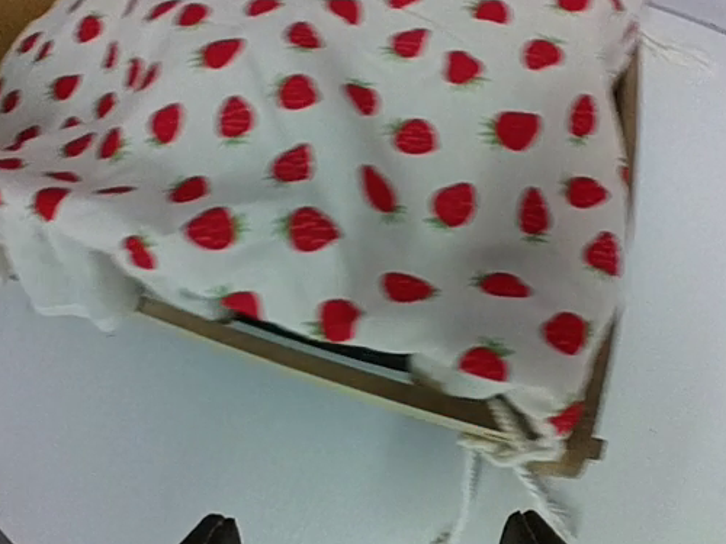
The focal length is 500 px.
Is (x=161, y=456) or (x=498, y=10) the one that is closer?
(x=498, y=10)

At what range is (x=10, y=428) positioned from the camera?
1.163ft

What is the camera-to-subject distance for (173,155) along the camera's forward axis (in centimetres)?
18.8

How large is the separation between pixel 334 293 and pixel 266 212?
37 mm

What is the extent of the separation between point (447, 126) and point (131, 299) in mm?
177

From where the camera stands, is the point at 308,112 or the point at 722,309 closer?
the point at 308,112

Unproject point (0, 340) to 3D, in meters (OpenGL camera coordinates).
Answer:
(-0.350, -0.063, -0.392)

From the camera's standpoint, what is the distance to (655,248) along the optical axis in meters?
0.305

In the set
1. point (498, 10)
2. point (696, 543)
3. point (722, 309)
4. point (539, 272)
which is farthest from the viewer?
point (722, 309)

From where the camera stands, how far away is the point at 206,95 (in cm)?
19.1

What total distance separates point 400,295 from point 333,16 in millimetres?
128

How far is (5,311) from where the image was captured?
40.3 cm

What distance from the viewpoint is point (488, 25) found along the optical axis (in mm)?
189

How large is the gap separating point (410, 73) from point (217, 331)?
154 millimetres

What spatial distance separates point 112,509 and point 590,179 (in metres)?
0.371

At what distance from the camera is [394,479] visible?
0.286 meters

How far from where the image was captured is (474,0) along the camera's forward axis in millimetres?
193

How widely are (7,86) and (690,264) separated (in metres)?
0.468

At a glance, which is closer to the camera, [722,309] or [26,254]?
[26,254]

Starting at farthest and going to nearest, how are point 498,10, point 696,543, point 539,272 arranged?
point 696,543
point 498,10
point 539,272

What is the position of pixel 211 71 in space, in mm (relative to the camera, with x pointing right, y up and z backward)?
(-64, 85, -194)

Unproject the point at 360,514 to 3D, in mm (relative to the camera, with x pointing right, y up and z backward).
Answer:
(-2, -148, -281)

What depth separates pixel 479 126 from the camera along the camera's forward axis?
7.07 inches
